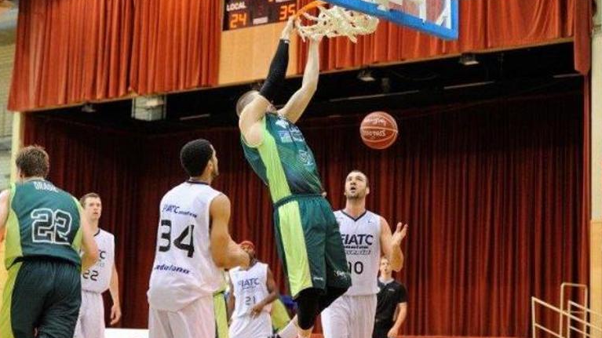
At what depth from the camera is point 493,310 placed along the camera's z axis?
21057mm

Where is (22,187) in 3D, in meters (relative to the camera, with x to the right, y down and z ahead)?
(-2.10, 0.14, 8.39)

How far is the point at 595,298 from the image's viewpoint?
50.7 ft

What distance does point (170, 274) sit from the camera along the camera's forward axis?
25.2 feet

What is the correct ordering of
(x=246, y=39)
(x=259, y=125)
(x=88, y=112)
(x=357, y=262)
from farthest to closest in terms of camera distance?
(x=88, y=112)
(x=246, y=39)
(x=357, y=262)
(x=259, y=125)

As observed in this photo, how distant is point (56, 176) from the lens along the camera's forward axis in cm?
2412

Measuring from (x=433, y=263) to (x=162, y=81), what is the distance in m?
6.50

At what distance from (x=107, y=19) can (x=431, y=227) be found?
7653mm

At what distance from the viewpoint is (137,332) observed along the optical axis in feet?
60.3

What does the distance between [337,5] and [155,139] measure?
55.4ft

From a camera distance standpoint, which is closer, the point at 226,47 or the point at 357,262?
the point at 357,262

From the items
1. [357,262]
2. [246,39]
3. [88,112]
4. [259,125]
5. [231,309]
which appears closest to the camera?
[259,125]

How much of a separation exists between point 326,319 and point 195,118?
1616 centimetres

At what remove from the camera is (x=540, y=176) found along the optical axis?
21012 millimetres

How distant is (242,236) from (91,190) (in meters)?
3.55

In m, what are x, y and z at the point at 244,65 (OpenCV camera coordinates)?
(-1.00, -1.84, 19.68)

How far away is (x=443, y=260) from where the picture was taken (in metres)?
22.1

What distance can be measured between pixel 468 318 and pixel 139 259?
8.63 metres

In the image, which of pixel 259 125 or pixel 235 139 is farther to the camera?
pixel 235 139

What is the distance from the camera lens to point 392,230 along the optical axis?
75.3 ft

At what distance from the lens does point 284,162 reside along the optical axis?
832 cm

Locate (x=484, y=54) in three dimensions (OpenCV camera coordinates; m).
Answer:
(3.32, -2.07, 20.05)
